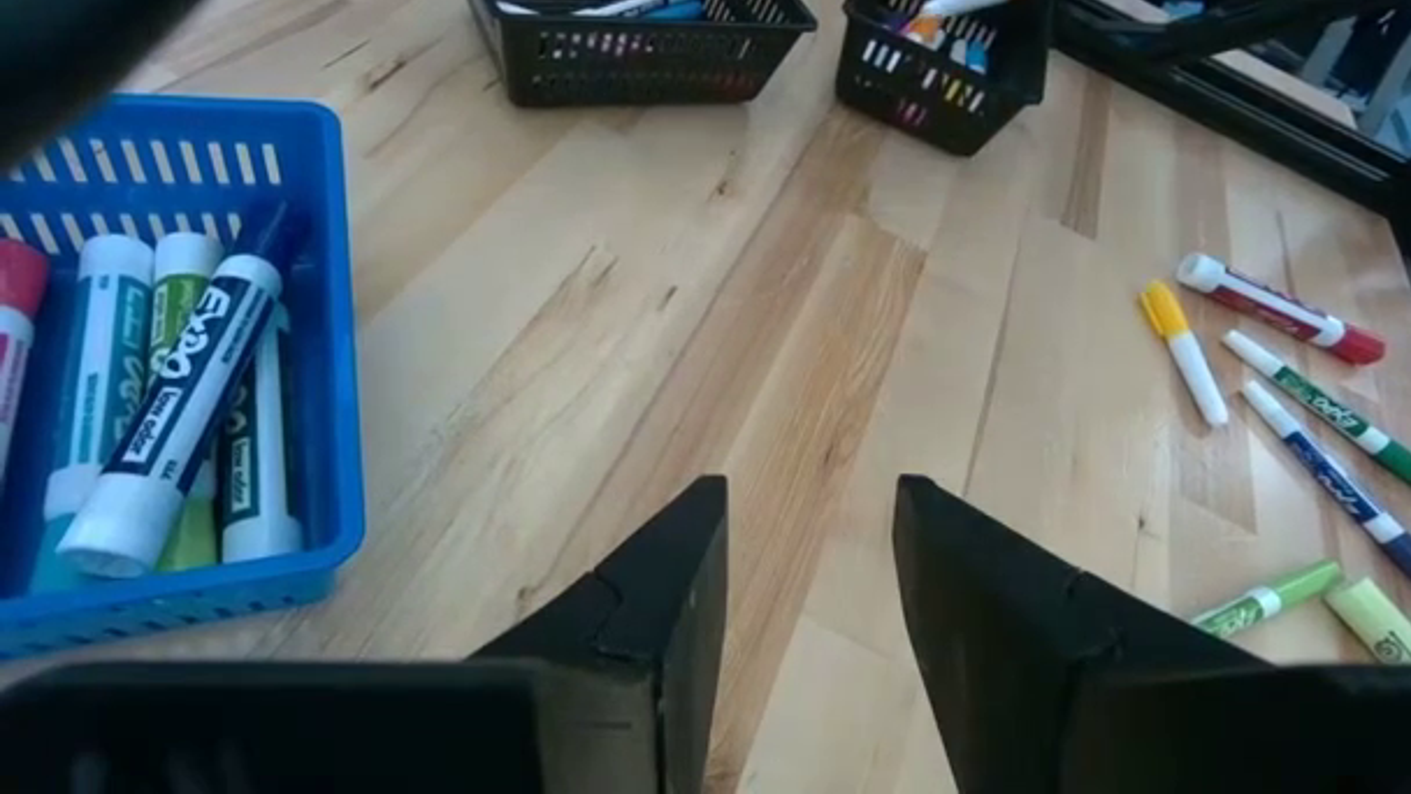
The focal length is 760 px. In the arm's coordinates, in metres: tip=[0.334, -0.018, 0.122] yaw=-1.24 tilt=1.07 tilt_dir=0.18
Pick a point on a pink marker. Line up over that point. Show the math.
Pink marker: at (1203, 272)
Where the gripper would land: (663, 750)
Offset right in the picture ≈ 0.275 m
Offset up in the picture ≈ 0.251 m
Picture right, in the arm's axes = (cos(yaw), sin(yaw)) = (cos(-1.24), sin(-1.24)) = (0.325, -0.946)
Picture up, in the arm's axes = (-sin(yaw), cos(yaw)) = (0.946, 0.325)
Move = offset right * picture right + offset up * picture up = 0.275 * (0.325, -0.946) + 0.251 * (0.946, 0.325) = (0.327, -0.179) m
New position = tip + move = (0.334, -0.018) + (0.327, -0.179) = (0.661, -0.197) m
Distance to move = sqrt(0.327^2 + (-0.179)^2) = 0.373 m
Lined up to begin with (within 0.02 m)? 0.373 >= 0.02, so no
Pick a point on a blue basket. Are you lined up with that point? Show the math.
Blue basket: at (168, 163)
Where the gripper would land: (663, 750)
Offset right in the picture ≈ -0.172 m
Offset up in the picture ≈ 0.140 m
Picture right, in the arm's axes = (cos(yaw), sin(yaw)) = (cos(-1.24), sin(-1.24)) = (0.325, -0.946)
Picture up, in the arm's axes = (-sin(yaw), cos(yaw)) = (0.946, 0.325)
Move = offset right * picture right + offset up * picture up = -0.172 * (0.325, -0.946) + 0.140 * (0.946, 0.325) = (0.077, 0.208) m
New position = tip + move = (0.334, -0.018) + (0.077, 0.208) = (0.411, 0.190) m
Distance to move = sqrt(0.077^2 + 0.208^2) = 0.222 m
Lined up (within 0.02 m)? 0.222 >= 0.02, so no
